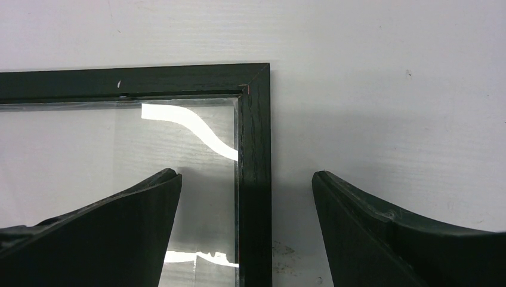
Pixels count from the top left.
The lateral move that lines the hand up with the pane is 3.8 in to the left.
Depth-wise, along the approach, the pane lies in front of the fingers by 0.7 in.
